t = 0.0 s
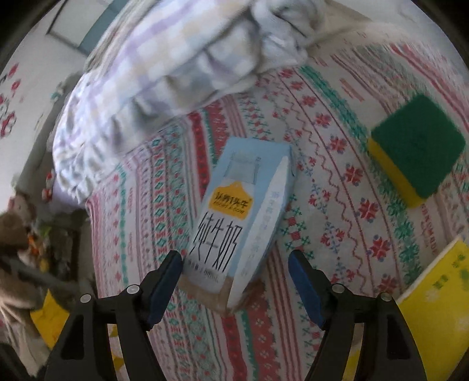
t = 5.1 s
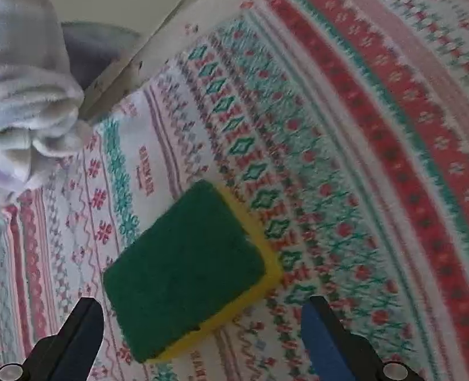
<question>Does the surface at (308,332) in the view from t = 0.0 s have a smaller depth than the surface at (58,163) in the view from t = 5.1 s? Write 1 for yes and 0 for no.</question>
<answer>1</answer>
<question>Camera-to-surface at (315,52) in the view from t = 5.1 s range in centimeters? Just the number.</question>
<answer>19.4</answer>
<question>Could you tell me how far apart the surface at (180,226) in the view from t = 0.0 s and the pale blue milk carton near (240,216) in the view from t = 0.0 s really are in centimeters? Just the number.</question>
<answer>9.0</answer>
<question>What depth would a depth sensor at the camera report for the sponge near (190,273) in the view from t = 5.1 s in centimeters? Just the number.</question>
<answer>15.7</answer>
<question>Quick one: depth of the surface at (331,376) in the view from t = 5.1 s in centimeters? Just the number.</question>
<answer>8.4</answer>
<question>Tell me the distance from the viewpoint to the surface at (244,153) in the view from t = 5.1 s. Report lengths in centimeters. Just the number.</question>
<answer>19.7</answer>
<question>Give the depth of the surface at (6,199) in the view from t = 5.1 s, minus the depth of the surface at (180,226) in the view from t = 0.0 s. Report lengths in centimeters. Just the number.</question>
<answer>9.4</answer>
